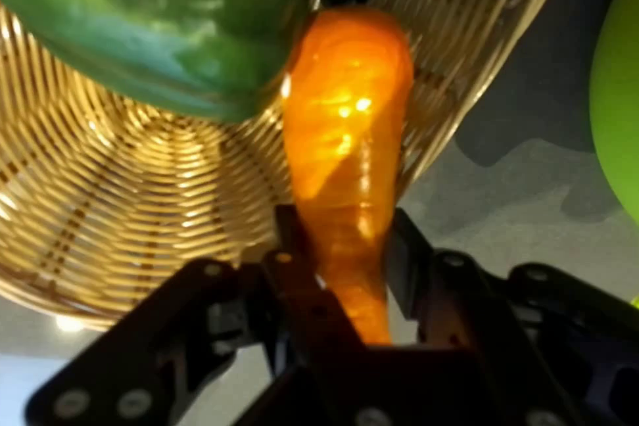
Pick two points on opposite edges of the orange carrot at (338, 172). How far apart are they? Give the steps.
True span ≈ 3.2 cm
Edges: (289, 168), (396, 178)
Apparent span = √((396 - 289)² + (178 - 168)²) = 107 px
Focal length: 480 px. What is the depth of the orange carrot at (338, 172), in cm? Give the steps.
Distance = focal length × true span / apparent span = 480 × 3.2 / 107 = 14.4 cm
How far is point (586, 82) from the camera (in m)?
0.219
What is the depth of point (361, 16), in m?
0.133
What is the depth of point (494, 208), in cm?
25.3
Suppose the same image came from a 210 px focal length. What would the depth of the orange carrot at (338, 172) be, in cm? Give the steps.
Distance = focal length × true span / apparent span = 210 × 3.2 / 107 = 6.3 cm
